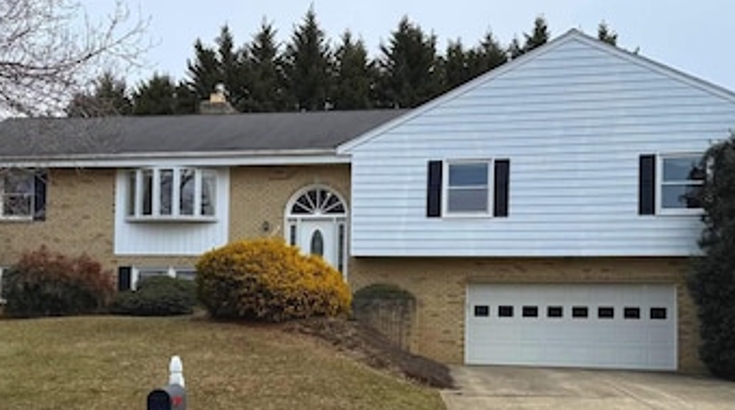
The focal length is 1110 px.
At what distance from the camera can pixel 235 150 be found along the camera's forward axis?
2501 cm

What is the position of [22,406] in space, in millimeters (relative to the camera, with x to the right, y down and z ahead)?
(-4146, 2424, 13229)

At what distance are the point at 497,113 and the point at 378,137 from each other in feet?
8.41

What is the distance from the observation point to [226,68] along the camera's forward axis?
4797cm

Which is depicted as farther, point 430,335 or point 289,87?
point 289,87

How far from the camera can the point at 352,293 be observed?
73.1ft

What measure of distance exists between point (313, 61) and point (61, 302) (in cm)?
2485

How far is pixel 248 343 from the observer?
55.7 ft

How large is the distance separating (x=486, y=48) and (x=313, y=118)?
20400mm

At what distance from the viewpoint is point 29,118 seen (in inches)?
391

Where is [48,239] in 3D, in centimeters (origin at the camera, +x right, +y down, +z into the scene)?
(-770, 84, 2647)

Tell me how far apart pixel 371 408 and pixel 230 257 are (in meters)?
5.88

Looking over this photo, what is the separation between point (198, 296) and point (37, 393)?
565 cm

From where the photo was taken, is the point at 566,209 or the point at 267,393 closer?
the point at 267,393

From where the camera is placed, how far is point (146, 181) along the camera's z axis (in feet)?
84.4

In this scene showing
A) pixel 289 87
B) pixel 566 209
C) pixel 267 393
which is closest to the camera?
pixel 267 393

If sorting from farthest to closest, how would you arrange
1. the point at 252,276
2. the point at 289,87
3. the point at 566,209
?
1. the point at 289,87
2. the point at 566,209
3. the point at 252,276

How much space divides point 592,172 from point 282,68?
27.7 meters

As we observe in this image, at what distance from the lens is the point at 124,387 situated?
47.0ft

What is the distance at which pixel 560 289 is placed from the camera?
76.2 feet

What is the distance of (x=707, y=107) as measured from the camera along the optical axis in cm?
2186

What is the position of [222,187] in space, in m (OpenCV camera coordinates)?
(-3.36, -0.40, 25.44)

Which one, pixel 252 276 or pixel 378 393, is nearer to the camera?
pixel 378 393
